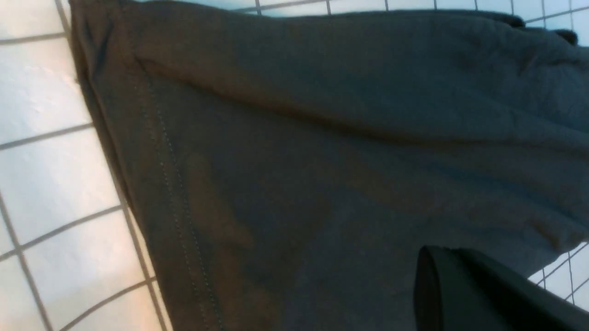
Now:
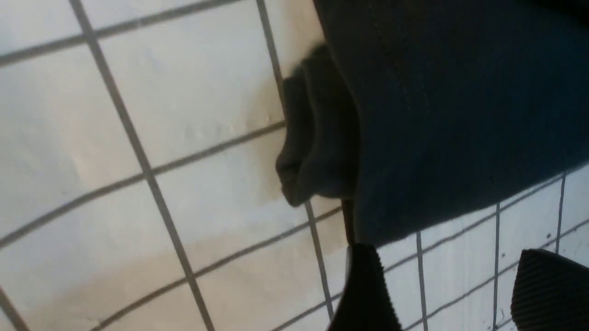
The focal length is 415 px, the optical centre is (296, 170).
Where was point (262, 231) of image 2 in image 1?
out of view
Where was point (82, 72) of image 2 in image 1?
out of view
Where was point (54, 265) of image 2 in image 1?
out of view
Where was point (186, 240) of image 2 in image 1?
out of view
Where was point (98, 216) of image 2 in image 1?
out of view
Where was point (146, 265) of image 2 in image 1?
out of view
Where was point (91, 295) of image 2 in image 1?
out of view
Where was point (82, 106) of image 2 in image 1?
out of view
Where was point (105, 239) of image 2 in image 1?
out of view
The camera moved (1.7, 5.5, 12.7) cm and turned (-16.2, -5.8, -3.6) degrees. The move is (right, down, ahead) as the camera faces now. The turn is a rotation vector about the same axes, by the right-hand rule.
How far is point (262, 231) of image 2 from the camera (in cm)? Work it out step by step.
Match in image 1: out of view, so can't triangulate
Depth: about 14.6 cm
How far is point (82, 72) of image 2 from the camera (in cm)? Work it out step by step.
Match in image 1: out of view, so can't triangulate
Depth: about 10.6 cm
